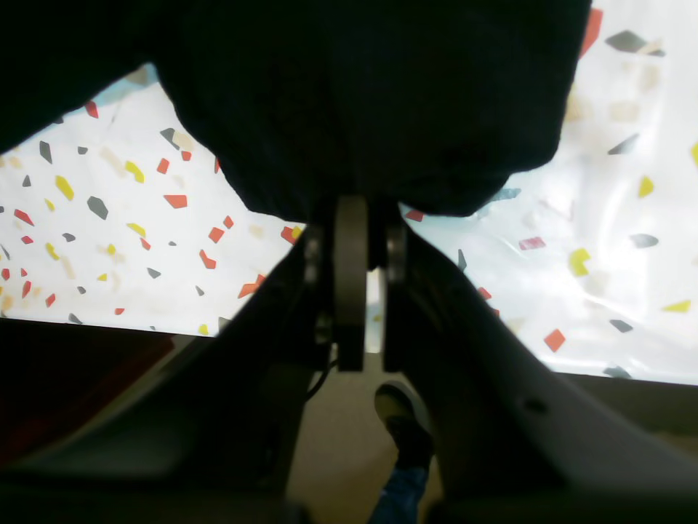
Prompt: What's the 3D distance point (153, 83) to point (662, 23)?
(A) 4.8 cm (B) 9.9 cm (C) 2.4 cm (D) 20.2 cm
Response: D

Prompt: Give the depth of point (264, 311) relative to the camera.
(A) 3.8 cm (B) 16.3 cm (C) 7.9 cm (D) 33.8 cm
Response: C

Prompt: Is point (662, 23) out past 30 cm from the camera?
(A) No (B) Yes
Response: A

